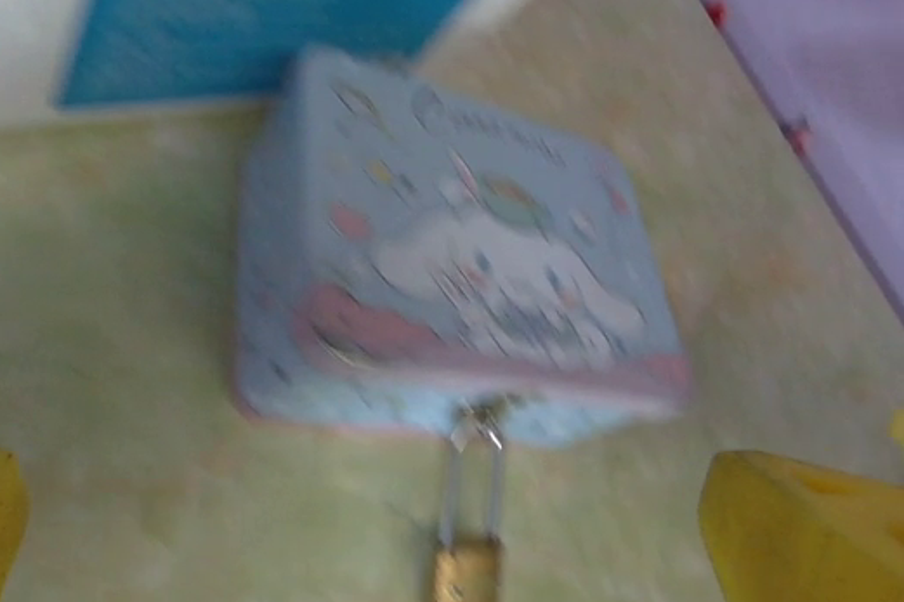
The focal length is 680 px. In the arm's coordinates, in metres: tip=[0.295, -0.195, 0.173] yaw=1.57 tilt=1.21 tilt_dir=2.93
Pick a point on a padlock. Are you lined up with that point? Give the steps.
Padlock: pixel (469, 559)
Spot straight below the gripper: (106, 594)
Error right in the picture ≈ 0.123 m
Error up in the picture ≈ 0.020 m
Picture right, in the arm's axes = (cos(yaw), sin(yaw)) = (cos(1.57), sin(1.57)) = (0.001, 1.000)
Picture up, in the arm's axes = (-sin(yaw), cos(yaw)) = (-1.000, 0.001)
Move = error right × picture right + error up × picture up = 0.123 × (0.001, 1.000) + 0.020 × (-1.000, 0.001) = (-0.020, 0.123) m
Goal = tip + move = (0.295, -0.195) + (-0.020, 0.123) = (0.275, -0.072) m
Distance to move = √((-0.020)² + 0.123²) = 0.125 m
Lined up (within 0.02 m)? 0.125 ≥ 0.02, so no
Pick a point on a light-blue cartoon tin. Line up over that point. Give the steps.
Light-blue cartoon tin: pixel (446, 255)
Spot straight below the gripper: (106, 594)
Error right in the picture ≈ 0.079 m
Error up in the picture ≈ 0.106 m
Picture right, in the arm's axes = (cos(yaw), sin(yaw)) = (cos(1.57), sin(1.57)) = (0.001, 1.000)
Picture up, in the arm's axes = (-sin(yaw), cos(yaw)) = (-1.000, 0.001)
Move = error right × picture right + error up × picture up = 0.079 × (0.001, 1.000) + 0.106 × (-1.000, 0.001) = (-0.106, 0.079) m
Goal = tip + move = (0.295, -0.195) + (-0.106, 0.079) = (0.189, -0.116) m
Distance to move = √((-0.106)² + 0.079²) = 0.132 m
Lined up before moving (within 0.02 m)? 0.132 ≥ 0.02, so no
